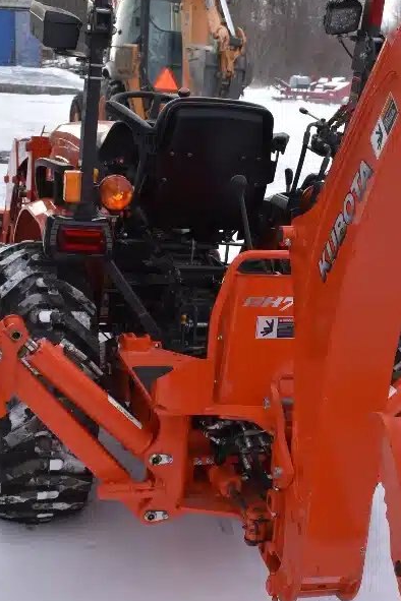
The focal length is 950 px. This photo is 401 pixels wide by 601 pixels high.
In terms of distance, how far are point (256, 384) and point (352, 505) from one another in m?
0.67

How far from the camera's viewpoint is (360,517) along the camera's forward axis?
2634 millimetres

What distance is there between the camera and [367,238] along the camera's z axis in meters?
2.19

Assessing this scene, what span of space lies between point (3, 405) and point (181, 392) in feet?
2.21

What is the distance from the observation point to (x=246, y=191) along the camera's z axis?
12.2 ft

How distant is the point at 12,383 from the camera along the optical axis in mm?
3341

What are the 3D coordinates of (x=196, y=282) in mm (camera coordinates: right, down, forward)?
(-14, -75, 3933)

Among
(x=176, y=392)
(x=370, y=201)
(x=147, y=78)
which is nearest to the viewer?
(x=370, y=201)

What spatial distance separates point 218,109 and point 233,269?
2.37 feet

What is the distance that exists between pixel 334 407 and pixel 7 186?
4361mm

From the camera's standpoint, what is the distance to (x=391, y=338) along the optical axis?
2.37 meters

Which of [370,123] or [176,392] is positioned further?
[176,392]

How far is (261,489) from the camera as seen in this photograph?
331 centimetres

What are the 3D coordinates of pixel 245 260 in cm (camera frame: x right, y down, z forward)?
(15, -13, 312)

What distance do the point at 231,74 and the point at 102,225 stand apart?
818 cm

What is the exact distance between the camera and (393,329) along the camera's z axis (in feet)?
7.69

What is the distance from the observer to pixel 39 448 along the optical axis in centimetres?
360

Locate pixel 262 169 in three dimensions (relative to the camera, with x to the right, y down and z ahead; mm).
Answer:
(238, -506, 3675)

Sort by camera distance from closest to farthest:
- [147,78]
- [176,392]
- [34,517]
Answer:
[176,392] < [34,517] < [147,78]

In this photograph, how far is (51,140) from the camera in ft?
17.0

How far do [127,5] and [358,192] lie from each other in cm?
954

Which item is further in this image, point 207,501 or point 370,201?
point 207,501
